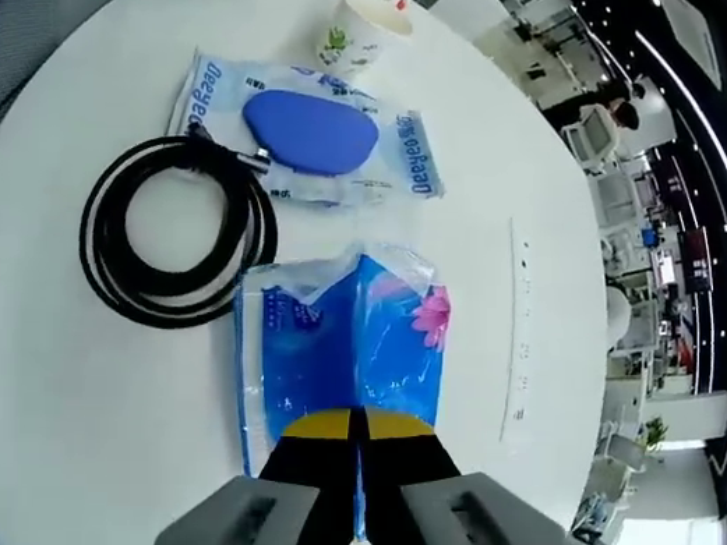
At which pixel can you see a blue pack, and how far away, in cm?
[345,349], 11.9 cm

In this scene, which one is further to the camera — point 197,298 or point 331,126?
point 331,126

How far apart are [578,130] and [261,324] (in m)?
3.04

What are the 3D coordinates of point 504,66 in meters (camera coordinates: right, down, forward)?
(1.845, -2.712, 2.827)

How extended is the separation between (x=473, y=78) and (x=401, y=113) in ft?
0.96

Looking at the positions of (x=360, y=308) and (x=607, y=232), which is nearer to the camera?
(x=360, y=308)

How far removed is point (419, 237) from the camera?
0.26 metres

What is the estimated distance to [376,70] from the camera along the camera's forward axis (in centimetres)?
27.7

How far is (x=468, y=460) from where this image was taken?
0.24 m

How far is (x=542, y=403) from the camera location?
33.9 centimetres

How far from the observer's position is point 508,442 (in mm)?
284

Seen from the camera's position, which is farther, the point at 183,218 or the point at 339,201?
the point at 339,201

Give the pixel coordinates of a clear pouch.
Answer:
(402, 160)

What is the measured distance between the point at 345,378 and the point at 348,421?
0.02 m

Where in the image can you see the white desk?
(46,411)

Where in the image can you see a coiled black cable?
[175, 232]

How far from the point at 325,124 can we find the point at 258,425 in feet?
0.69

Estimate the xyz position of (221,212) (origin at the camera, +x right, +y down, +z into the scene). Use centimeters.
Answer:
(-9.0, -3.9, 16.9)

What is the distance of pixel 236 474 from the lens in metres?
0.14

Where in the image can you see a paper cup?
[362, 24]

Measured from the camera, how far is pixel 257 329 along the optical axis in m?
0.13

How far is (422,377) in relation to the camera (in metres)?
0.14
